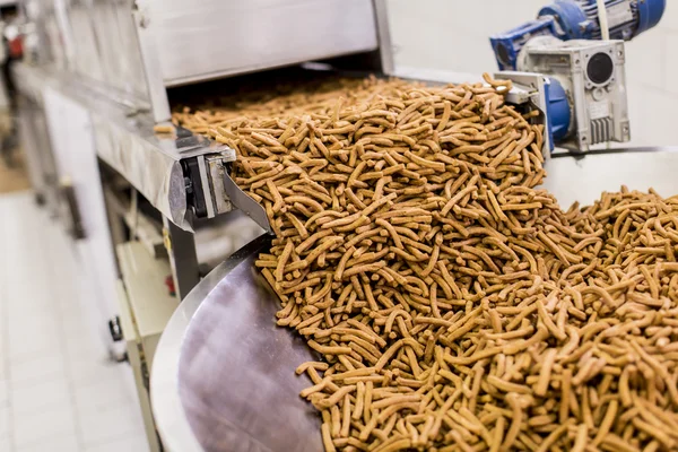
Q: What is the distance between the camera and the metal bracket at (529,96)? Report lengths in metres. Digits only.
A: 1.51
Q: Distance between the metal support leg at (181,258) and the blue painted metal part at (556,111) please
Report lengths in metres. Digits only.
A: 0.65
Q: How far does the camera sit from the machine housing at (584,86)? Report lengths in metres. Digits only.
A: 1.61
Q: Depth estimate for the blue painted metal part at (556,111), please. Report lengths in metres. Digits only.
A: 1.61
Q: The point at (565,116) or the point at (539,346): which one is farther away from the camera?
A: point at (565,116)
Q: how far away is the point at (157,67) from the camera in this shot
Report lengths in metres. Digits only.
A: 1.77
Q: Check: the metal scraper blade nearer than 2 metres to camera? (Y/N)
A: Y
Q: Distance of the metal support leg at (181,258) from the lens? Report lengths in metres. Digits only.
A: 1.57
